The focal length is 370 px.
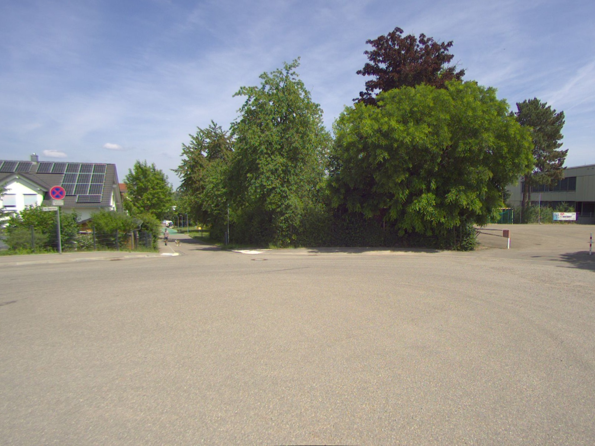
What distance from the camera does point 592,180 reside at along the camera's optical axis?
4971 cm

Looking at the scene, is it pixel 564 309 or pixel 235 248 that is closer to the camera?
pixel 564 309

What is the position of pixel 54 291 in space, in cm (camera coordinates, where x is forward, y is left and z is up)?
(817, 521, -143)

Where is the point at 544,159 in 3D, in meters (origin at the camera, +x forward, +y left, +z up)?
(51.76, -36.17, 8.99)

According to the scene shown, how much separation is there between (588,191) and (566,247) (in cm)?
4275

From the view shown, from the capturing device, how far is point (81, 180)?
33749 mm

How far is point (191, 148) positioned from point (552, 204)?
57986mm

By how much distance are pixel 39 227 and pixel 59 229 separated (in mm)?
1163

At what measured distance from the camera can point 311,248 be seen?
21114 mm

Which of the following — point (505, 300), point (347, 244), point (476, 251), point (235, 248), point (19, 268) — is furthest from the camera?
point (235, 248)

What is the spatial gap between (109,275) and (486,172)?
56.2 feet

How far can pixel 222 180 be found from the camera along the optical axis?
26.2m

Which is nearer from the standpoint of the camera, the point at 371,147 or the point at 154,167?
the point at 371,147

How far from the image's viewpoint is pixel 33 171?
33.7 metres

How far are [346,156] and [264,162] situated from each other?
5.78 metres

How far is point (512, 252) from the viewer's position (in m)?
17.4

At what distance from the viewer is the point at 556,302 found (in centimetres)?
706

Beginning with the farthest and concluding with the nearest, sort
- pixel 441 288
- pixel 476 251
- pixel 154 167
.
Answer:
1. pixel 154 167
2. pixel 476 251
3. pixel 441 288

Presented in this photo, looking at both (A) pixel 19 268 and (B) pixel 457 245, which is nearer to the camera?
(A) pixel 19 268

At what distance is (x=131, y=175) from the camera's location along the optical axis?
55150 mm

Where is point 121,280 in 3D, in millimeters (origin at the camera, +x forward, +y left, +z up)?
(9863, 4596, -1448)

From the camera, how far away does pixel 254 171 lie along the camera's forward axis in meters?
23.3

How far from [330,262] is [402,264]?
285 cm
